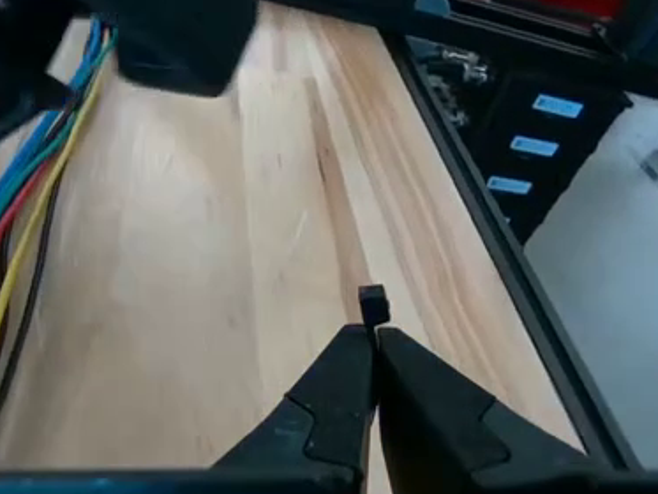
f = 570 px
Distance, the spot at (221, 6) to the spot at (2, 159), in centimeters? 14.1
Estimate how far from the lens the spot at (523, 374) is. [centimeters] 20.8
Estimate, in the real 3D scene, the distance from the spot at (637, 396) to the spot at (221, 299). [centimeters] 145.3
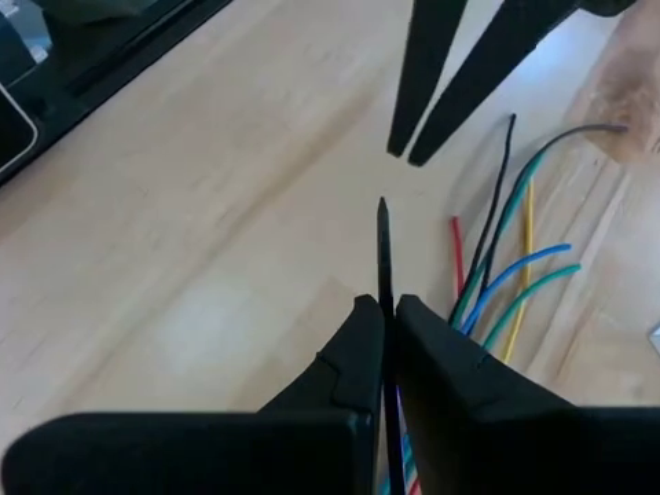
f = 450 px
Distance, the spot at (572, 282) to the spot at (98, 59), in centimeters? 23.2
Estimate how far from the lens the spot at (25, 333) is. [centimeters] 15.7
Estimate, in the real 3D scene, the distance from the spot at (25, 333) to the spot at (169, 448). [centimeters] 15.4
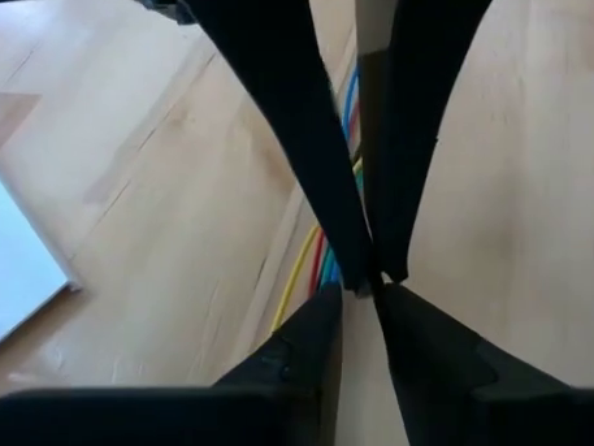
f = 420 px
Distance, the spot at (5, 256) to the spot at (572, 43), in centimeters? 28.6
Estimate how far from the lens the spot at (540, 238) is. [centimeters] 15.1
Estimate, in the real 3D scene, the distance from the spot at (458, 301) to the spot at (540, 238). [centimeters] 4.0
